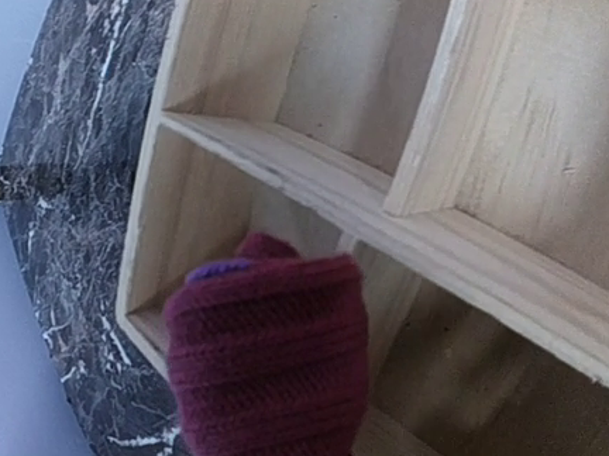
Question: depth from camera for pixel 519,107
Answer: 0.121 m

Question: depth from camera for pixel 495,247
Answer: 0.113 m

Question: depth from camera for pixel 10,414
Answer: 0.354 m

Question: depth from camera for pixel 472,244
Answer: 0.107 m

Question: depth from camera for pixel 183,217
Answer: 0.163 m

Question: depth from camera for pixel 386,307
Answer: 0.139 m

